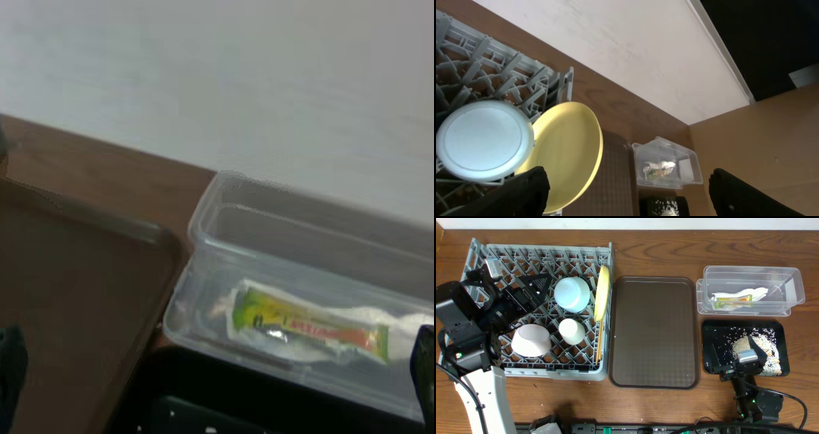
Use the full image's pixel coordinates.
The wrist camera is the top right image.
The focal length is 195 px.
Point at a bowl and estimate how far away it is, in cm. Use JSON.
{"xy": [484, 139], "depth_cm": 24.5}
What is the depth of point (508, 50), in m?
0.41
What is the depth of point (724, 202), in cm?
8.3
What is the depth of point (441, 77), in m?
0.32
